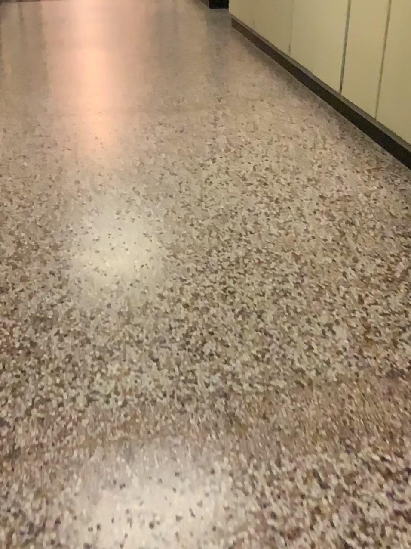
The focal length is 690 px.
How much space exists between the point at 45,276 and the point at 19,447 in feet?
3.14

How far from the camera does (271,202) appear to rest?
3.35 m

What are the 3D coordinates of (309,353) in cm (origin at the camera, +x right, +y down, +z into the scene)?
(34, 26, 225)

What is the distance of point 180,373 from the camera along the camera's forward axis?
2.16 m

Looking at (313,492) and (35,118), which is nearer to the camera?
(313,492)

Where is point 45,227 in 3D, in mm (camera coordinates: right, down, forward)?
(-724, -210, 3085)

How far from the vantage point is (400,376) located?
7.05 ft

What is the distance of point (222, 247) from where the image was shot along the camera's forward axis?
2.93 meters

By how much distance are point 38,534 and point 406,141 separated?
2.81 m

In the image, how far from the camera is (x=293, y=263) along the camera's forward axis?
279 centimetres

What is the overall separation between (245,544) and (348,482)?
0.33 m

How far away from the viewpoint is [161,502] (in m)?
1.70

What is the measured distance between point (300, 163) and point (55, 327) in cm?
197

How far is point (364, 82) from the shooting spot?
4087 mm

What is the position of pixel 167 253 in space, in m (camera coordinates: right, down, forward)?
(-0.16, -0.09, 2.87)

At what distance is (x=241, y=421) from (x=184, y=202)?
5.24 ft

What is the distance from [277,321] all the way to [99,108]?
112 inches

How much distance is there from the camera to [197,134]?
14.0 ft

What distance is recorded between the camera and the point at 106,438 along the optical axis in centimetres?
190
